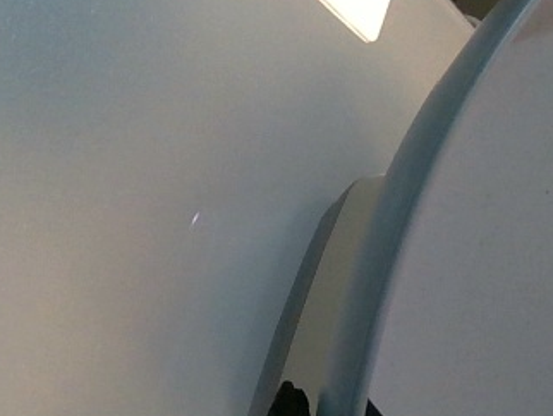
Query: Straight-line distance, pixel [23, 176] to pixel [155, 289]?
a: 3.2 cm b: 19.3 cm c: 10.6 cm d: 5.9 cm
Result: c
Query: For this image, determine the depth of pixel [155, 379].
a: 42.3 cm b: 30.0 cm
Result: a
Query: What's the camera's distance to pixel [155, 289]?
a: 20.7 cm b: 43.0 cm c: 9.9 cm d: 89.7 cm
Result: b
Query: Is the gap between the camera and pixel [212, 73] smaller than 100 cm?
a: No b: Yes
Result: b
Query: Estimate the camera's range to pixel [23, 176].
a: 23.6 cm b: 38.7 cm c: 14.4 cm d: 8.8 cm
Result: b
Query: How much distance lies between pixel [301, 262] and pixel [155, 379], point to point?
a: 7.8 cm b: 14.4 cm
Result: b
Query: the depth at pixel [301, 262]?
a: 94.7 cm b: 176.4 cm c: 50.9 cm d: 27.3 cm
Result: c
Query: distance from camera to pixel [164, 262]?
a: 43.6 cm b: 70.0 cm
Result: a
